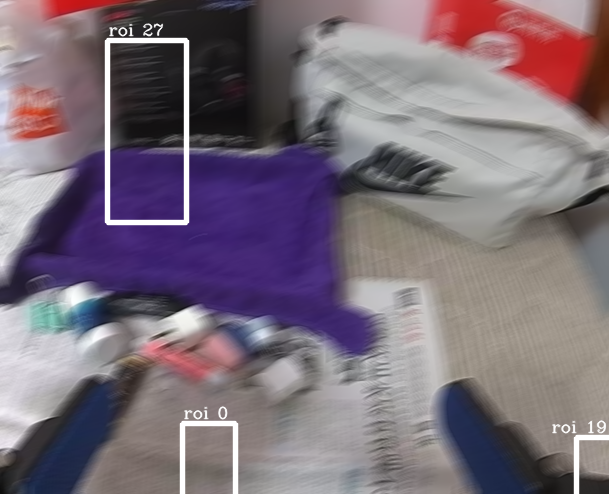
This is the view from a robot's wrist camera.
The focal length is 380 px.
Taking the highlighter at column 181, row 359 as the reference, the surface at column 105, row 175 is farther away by 17.1 centimeters.
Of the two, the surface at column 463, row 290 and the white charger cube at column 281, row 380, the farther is the surface at column 463, row 290.
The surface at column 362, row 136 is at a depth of 41.6 centimeters.
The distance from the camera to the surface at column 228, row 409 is 27.3 centimeters.
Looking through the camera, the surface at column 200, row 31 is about 41.5 centimeters away.
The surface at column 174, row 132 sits 52.0 centimeters from the camera.
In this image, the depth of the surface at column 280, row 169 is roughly 46.3 centimeters.
